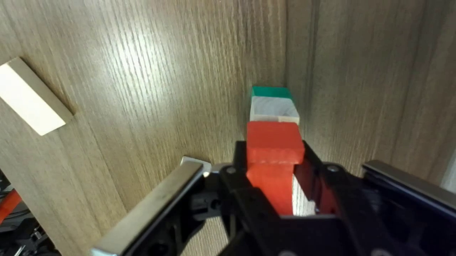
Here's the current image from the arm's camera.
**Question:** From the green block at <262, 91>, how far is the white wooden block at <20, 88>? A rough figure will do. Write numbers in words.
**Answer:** Nineteen centimetres.

